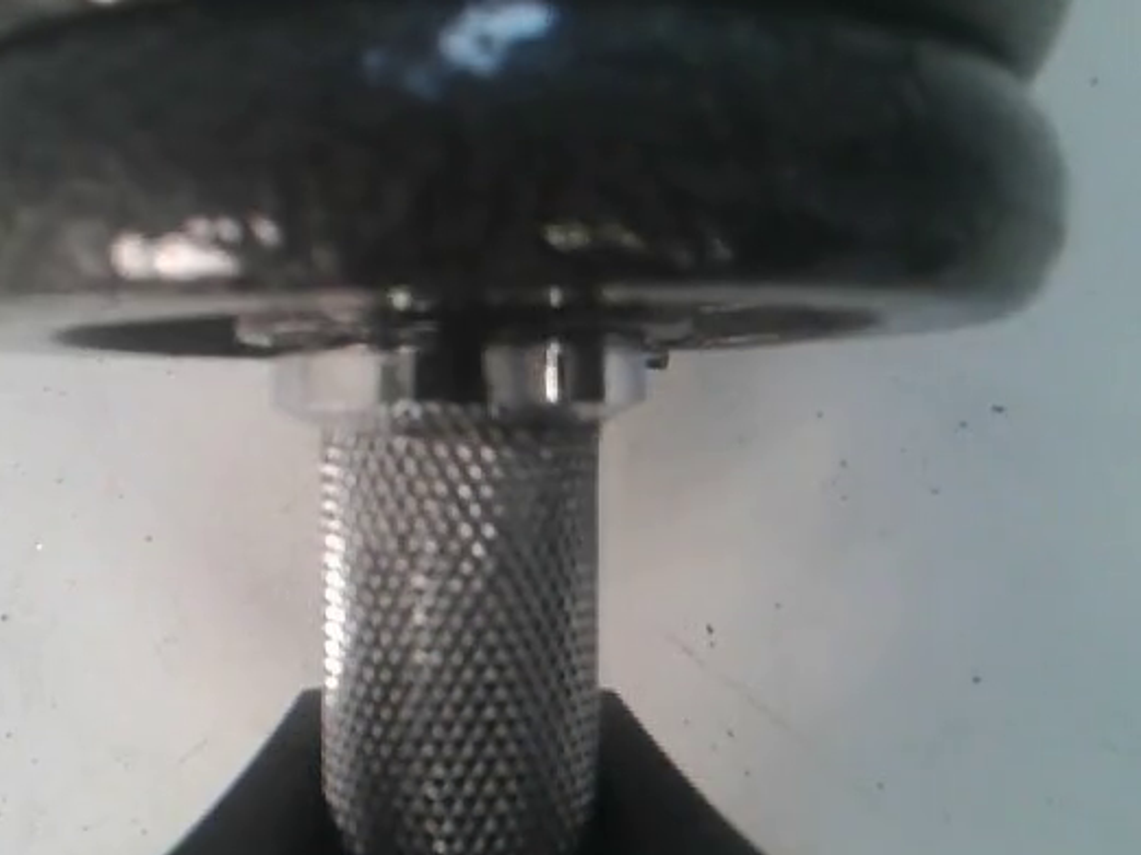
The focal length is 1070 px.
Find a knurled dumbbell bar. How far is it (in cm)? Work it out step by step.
Pixel: (457, 615)
Opposite edges: (322, 724), (597, 724)
Size in the image = 597 − 322 = 275 px
True size ≈ 2.3 cm
Distance from the camera = focal length × true size / size in the image = 1070 × 2.3 / 275 = 8.9 cm
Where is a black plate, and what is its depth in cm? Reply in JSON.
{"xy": [457, 184], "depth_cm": 5.9}
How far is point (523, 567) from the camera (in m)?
0.084
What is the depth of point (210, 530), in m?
0.156
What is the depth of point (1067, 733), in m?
0.136
